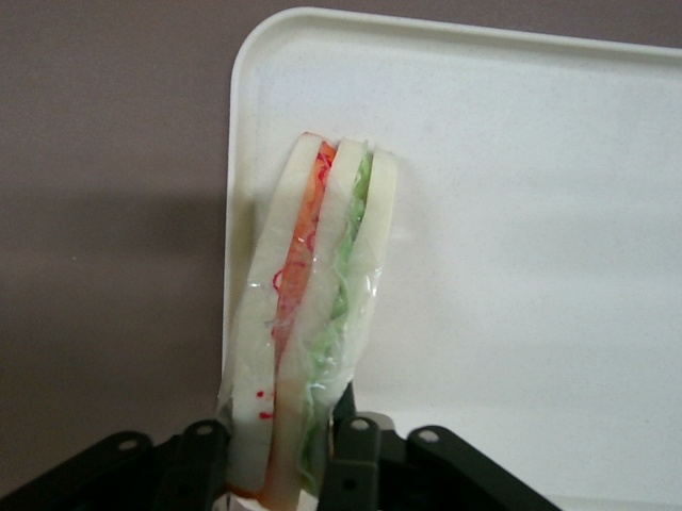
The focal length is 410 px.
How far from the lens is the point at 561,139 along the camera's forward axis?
0.201 metres

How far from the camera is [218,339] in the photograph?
0.226m

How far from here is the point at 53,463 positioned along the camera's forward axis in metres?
0.244

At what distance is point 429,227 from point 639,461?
0.626 ft

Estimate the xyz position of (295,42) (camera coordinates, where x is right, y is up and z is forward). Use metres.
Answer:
(-0.022, 0.102, 0.191)

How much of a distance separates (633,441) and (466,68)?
23.0cm

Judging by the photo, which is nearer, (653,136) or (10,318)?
(653,136)

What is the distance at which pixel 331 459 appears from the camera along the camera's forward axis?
0.099 m

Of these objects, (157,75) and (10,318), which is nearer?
(157,75)

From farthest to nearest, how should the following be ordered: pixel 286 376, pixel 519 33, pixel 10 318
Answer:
pixel 10 318, pixel 519 33, pixel 286 376

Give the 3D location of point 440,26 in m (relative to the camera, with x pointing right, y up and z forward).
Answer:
(0.044, 0.107, 0.187)

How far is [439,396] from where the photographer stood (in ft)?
0.761

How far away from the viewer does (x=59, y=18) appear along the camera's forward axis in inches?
7.44

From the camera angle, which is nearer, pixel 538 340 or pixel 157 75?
pixel 157 75

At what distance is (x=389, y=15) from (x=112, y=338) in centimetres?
21.8

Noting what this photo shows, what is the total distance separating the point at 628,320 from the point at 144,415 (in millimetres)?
275

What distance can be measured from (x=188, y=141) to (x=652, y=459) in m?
0.314

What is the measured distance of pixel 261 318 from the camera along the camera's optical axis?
0.444ft

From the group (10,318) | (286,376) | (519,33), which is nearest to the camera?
(286,376)

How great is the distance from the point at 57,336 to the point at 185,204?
10.6 cm

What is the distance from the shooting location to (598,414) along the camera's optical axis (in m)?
0.235

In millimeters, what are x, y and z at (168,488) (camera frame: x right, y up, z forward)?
(-37, -48, 86)

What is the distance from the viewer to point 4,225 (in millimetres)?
211
